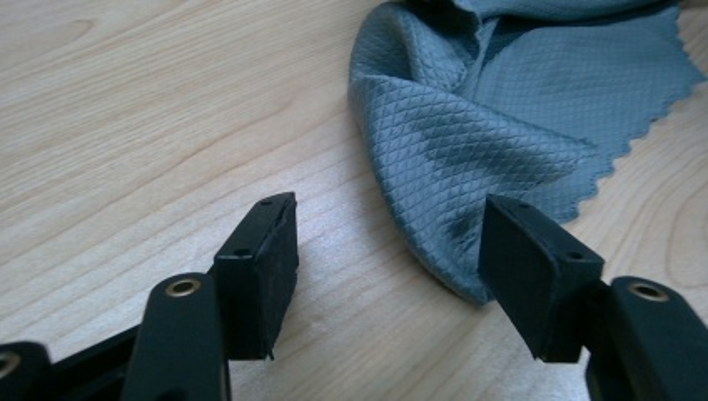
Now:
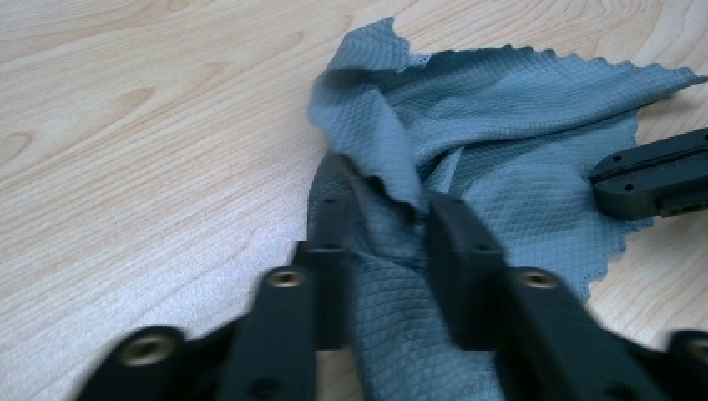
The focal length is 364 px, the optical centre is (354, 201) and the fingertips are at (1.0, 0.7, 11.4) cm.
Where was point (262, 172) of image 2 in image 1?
[303, 50]
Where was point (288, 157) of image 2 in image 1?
[324, 40]
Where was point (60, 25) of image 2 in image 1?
out of view
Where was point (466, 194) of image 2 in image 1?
[502, 55]
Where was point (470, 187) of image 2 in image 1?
[501, 52]
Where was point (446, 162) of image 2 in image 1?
[483, 29]
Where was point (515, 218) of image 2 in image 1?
[550, 79]
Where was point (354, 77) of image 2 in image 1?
out of view
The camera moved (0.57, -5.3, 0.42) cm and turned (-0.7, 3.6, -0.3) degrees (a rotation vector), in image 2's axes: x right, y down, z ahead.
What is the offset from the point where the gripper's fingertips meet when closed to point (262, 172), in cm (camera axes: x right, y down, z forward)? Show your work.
Match in image 1: (303, 50)
Lens distortion: small
Without the rotation = (303, 50) rotated by (0.7, -3.6, 0.3) degrees = (280, 43)
Disparity in y = 43 - 172 = -129 px
Pixels from centre = 43 - 201 = -158 px
Depth = (focal length × move down - pixels from centre × move ahead) / disparity = (364 × (-5.3) - (-158) × 0.42) / (-129) = (-1929.2 - (-66.36)) / (-129) = -1862.84 / (-129) = 14.4 cm
Right of the camera = (x - centre x) × depth / focal length = (262 - 354) × 14.4 / 364 = -3.6 cm
Down from the camera = (y - centre y) × depth / focal length = (172 - 201) × 14.4 / 364 = -1.1 cm
Offset = (right, down, depth) - fingertips = (-3.6, -1.1, 14.4) - (1.0, 0.7, 11.4) = (-4.6, -1.8, 3.0) cm
Between the fingers? no
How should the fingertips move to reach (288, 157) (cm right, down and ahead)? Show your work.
Match in image 1: (324, 40)
Lens distortion: small
Without the rotation = (324, 40) rotated by (0.7, -3.6, 0.3) degrees = (301, 33)
Disparity in y = 33 - 157 = -124 px
Pixels from centre = 33 - 201 = -168 px
Depth = (focal length × move down - pixels from centre × move ahead) / disparity = (364 × (-5.3) - (-168) × 0.42) / (-124) = (-1929.2 - (-70.56)) / (-124) = -1858.64 / (-124) = 15.0 cm
Right of the camera = (x - centre x) × depth / focal length = (288 - 354) × 15.0 / 364 = -2.7 cm
Down from the camera = (y - centre y) × depth / focal length = (157 - 201) × 15.0 / 364 = -1.8 cm
Offset = (right, down, depth) - fingertips = (-2.7, -1.8, 15.0) - (1.0, 0.7, 11.4) = (-3.7, -2.5, 3.6) cm
Between the fingers? no
